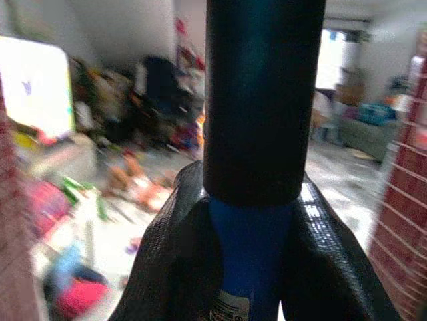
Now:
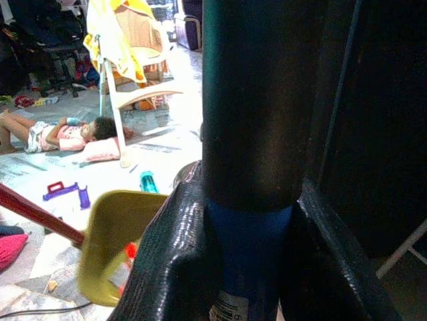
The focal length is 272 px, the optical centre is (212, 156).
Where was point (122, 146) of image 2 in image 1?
hidden
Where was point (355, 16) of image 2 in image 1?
out of view
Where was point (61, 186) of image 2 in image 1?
hidden
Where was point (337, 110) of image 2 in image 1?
out of view
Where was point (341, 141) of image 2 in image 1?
out of view
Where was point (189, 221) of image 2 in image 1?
moved
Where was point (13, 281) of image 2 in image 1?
out of view
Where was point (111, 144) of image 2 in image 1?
hidden
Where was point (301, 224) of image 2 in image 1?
on the gripper
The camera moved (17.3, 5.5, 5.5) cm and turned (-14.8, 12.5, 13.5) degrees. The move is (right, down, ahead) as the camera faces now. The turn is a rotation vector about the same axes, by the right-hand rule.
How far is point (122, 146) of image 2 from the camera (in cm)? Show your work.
Same point in image 1: hidden, so can't triangulate
Depth by eye ≈ 156.5 cm
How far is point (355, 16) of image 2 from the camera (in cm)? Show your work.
Same point in image 1: out of view, so can't triangulate
Depth by eye ≈ 53.4 cm
